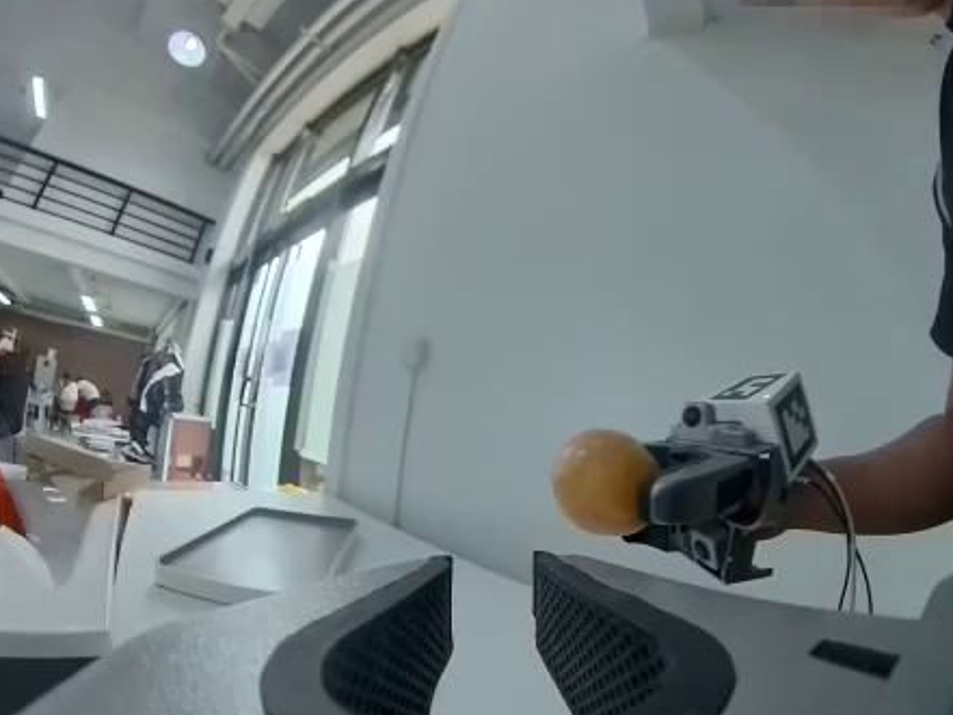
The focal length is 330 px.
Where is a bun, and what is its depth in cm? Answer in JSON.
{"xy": [601, 482], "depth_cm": 17.3}
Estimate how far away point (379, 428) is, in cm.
105.5
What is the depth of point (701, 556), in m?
0.216
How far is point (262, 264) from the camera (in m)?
2.870
